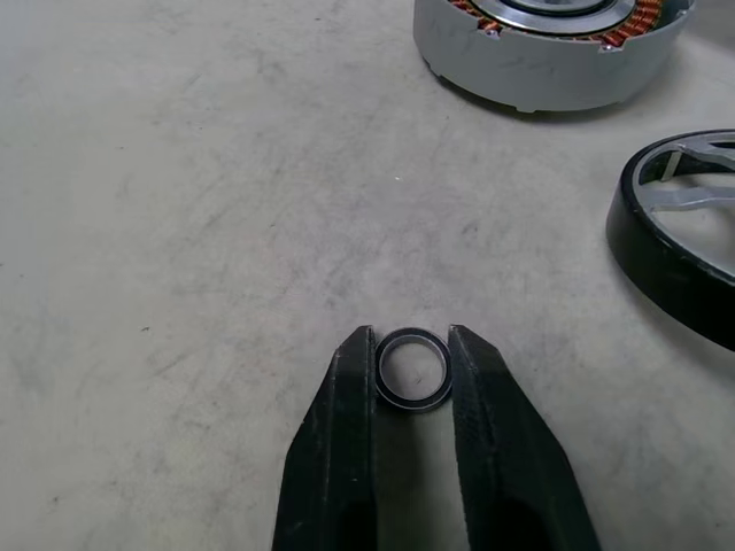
Roughly how far is the spot at pixel [249, 505] from the spot at pixel [639, 178] in the actual scene (millimetres)? A rough figure will do. Tell me briefly.
Answer:
About 115 mm.
Give me the depth of the spot at pixel [59, 87]. (in millimetres) A rough figure will do. Tell me briefly.
Answer:
157 mm, roughly.
What's the front-to-back distance from the spot at pixel [564, 224] to the spot at pixel [407, 40], relative to the camera (millimetres)? A rough figure will do. Tell me briefly.
Answer:
Just about 50 mm.
